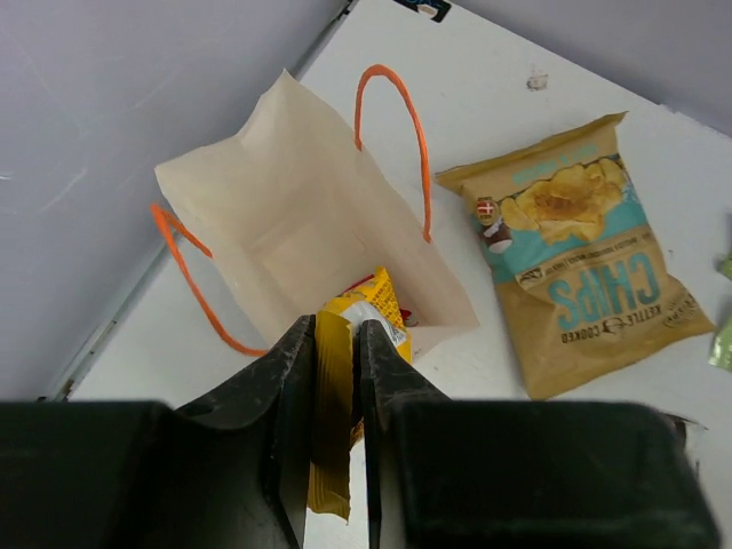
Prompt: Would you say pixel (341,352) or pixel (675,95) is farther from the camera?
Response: Pixel (675,95).

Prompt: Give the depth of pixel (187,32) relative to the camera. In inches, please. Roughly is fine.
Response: ~17 inches.

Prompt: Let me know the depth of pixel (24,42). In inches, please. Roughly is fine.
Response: ~12 inches.

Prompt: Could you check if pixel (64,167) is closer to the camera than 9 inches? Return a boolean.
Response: False

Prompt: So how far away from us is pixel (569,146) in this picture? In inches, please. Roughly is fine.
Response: ~18 inches.

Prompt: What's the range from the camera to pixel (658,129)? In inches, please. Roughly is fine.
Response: ~22 inches.

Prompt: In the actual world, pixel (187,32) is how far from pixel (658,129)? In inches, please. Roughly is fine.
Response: ~22 inches.

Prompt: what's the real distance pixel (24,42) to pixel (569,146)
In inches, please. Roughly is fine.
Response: ~19 inches.

